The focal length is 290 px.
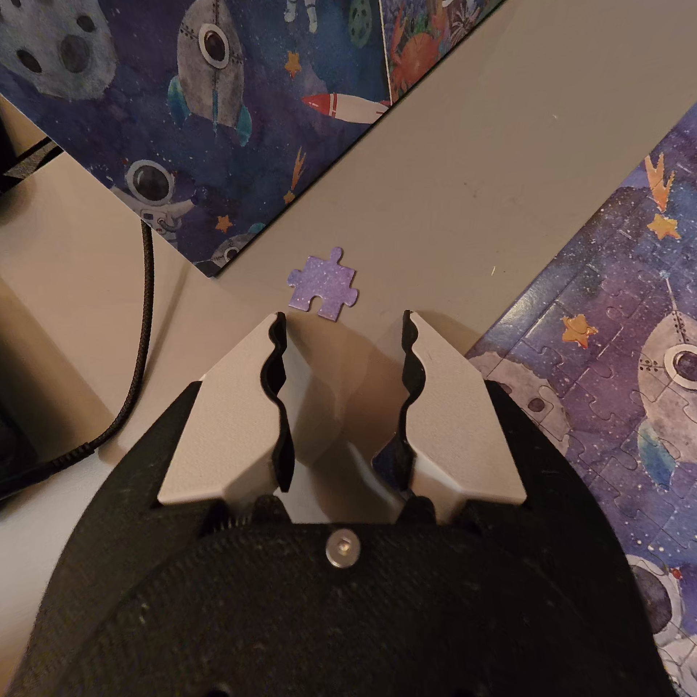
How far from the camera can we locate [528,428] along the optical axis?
77 millimetres

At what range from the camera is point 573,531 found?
56 mm

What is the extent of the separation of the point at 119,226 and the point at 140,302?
0.050 metres

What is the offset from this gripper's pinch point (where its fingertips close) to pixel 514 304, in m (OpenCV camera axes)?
(0.085, -0.008, -0.003)

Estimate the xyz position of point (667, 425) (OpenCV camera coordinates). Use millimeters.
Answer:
(146, 35, 134)

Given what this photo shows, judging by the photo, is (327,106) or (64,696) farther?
(327,106)

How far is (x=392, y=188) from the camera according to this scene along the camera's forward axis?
0.167m

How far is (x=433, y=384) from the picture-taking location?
0.302 ft

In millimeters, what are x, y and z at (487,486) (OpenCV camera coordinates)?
(31, 30, 64)

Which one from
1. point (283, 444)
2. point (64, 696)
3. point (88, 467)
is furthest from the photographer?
point (88, 467)

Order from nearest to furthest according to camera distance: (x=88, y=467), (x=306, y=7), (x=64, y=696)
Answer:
(x=64, y=696)
(x=306, y=7)
(x=88, y=467)

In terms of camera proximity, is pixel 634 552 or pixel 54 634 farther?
pixel 634 552

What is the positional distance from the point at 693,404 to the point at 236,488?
0.198m

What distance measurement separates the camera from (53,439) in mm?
145

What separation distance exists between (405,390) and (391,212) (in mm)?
99

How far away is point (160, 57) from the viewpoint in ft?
0.321

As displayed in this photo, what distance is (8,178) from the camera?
0.182 meters

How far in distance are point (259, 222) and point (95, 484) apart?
6.01 inches

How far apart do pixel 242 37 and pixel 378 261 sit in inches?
4.00

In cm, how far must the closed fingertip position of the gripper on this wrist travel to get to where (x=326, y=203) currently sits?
7.1

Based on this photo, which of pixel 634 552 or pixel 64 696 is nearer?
pixel 64 696

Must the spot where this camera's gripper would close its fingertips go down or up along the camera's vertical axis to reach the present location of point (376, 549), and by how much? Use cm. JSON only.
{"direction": "down", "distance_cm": 4.9}

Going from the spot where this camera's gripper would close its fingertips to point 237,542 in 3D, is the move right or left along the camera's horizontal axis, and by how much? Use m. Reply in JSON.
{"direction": "left", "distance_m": 0.019}

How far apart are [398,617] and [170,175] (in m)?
0.155

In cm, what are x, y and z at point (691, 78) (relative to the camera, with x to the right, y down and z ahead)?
(20.2, -15.9, 17.2)

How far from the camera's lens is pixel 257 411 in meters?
0.082

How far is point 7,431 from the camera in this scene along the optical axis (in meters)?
0.123
